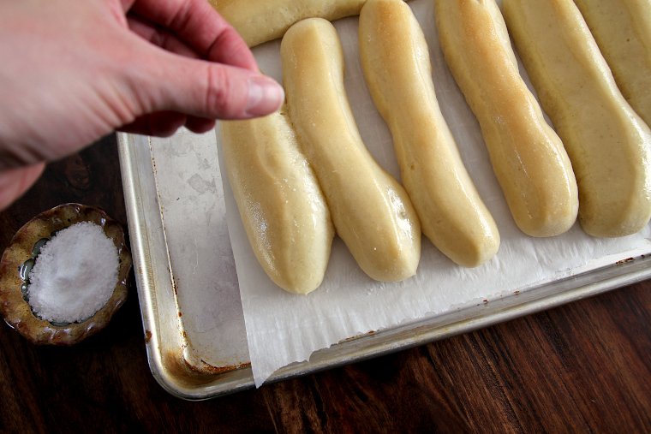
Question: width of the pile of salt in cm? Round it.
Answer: 5 cm

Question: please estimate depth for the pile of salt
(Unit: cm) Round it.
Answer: 30 cm

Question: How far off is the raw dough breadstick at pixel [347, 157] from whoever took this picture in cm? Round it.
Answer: 27 cm

